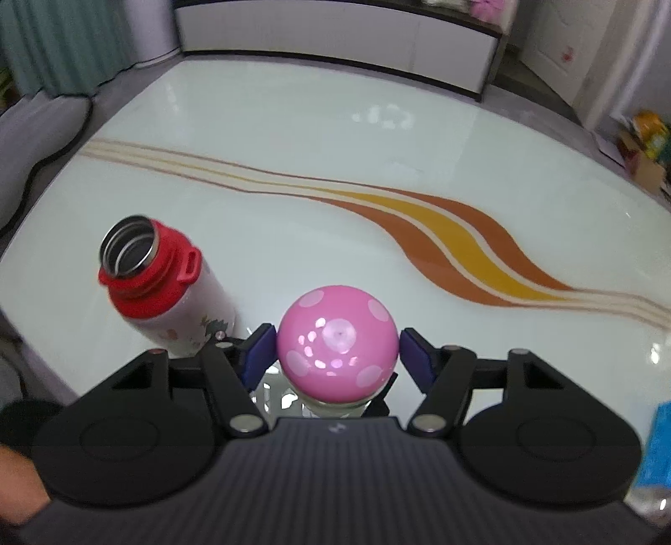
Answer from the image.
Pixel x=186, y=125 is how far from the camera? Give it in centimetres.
~42.6 cm.
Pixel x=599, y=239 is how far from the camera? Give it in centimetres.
~35.2 cm.
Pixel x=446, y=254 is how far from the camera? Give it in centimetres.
~32.7 cm.
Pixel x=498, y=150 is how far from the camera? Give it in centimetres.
~42.0 cm.
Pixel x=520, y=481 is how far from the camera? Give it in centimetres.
~3.6 cm.
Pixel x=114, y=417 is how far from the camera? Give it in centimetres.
~4.9 cm.
